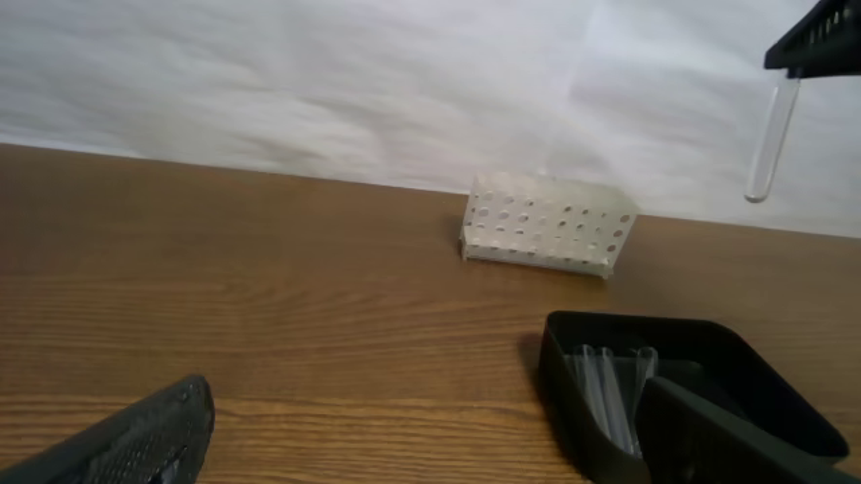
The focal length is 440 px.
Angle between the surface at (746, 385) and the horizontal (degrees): 83
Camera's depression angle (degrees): 29
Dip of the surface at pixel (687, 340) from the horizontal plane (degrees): 83
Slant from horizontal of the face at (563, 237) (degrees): 89
